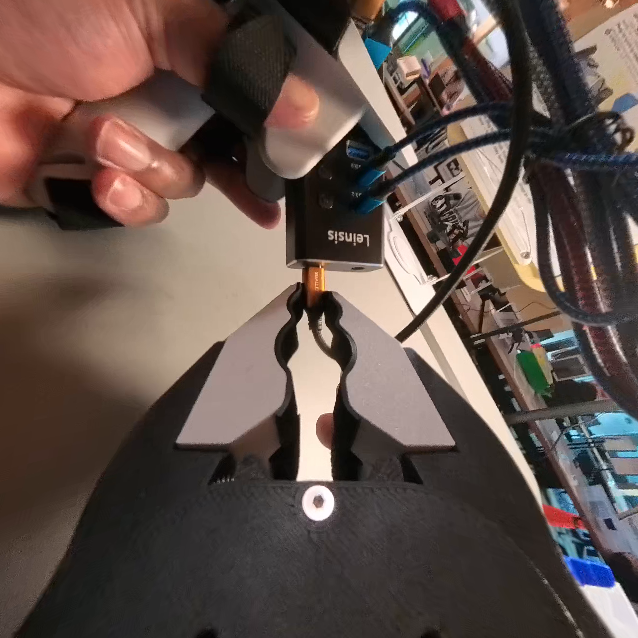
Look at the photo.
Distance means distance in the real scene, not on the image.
<question>How far does point (376, 8) sit from point (124, 340)?</question>
<answer>Around 19.9 centimetres, point to point.</answer>
<question>Camera-to-point (580, 303) range?</question>
<answer>Maybe 8.0 centimetres.</answer>
<question>Pick the farther one: point (376, 8) or point (448, 235).</question>
<answer>Point (448, 235), it's more distant.</answer>
<question>How far are point (448, 235) and point (434, 307) from each other?</question>
<answer>Just about 207.4 centimetres.</answer>
<question>Please report the distance between the lens and point (124, 340).</question>
<answer>About 12.9 centimetres from the camera.</answer>
<question>Camera-to-point (606, 253) range?</question>
<answer>Roughly 7.5 centimetres from the viewpoint.</answer>
<question>Guess how far point (434, 307) is from the lens.</question>
<answer>11.3 centimetres or so.</answer>
